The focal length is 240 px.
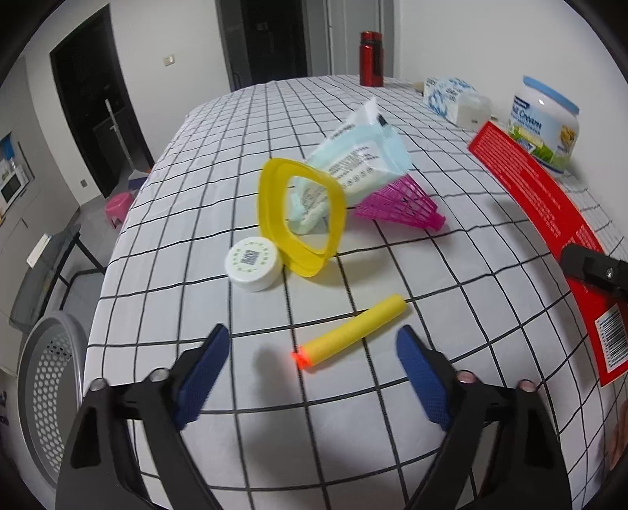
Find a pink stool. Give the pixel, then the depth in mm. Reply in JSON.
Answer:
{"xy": [120, 204], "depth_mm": 1319}

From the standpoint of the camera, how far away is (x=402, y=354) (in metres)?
0.101

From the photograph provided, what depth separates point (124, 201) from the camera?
1.342 metres

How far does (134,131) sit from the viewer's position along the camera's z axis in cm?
147.3

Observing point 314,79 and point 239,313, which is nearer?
point 239,313

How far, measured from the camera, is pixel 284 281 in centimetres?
15.8

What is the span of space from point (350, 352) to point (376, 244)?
0.269 feet

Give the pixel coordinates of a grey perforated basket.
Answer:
(47, 377)

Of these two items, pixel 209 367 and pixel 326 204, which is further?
pixel 326 204

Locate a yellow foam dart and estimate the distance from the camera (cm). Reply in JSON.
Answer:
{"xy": [351, 332], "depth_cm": 12.3}

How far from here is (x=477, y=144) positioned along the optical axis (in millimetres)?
140

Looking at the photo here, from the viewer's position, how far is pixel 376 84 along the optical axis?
21.19 inches

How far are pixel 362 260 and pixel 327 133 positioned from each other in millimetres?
229

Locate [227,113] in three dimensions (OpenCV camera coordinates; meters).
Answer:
(-0.198, -0.337, 0.446)

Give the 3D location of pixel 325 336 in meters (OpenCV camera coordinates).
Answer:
(0.006, 0.039, 0.122)

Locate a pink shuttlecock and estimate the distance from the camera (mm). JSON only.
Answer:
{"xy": [400, 200], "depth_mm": 176}

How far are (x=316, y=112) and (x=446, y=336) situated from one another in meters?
0.413

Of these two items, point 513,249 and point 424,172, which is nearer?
point 513,249

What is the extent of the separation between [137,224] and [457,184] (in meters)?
0.357

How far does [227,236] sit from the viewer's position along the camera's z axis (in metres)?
0.189

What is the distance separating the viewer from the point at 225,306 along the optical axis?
14.9 cm

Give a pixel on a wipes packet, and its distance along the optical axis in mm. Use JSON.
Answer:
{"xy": [361, 161], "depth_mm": 130}

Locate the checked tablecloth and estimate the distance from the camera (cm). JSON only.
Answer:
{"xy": [236, 165], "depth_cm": 26.7}
